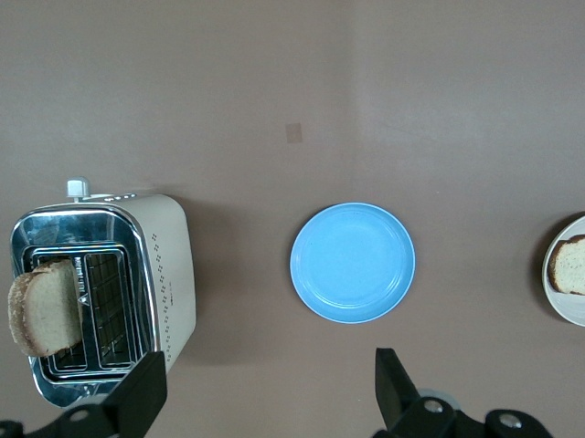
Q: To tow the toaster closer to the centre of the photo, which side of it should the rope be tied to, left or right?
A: right
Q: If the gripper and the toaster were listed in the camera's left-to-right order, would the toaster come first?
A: yes
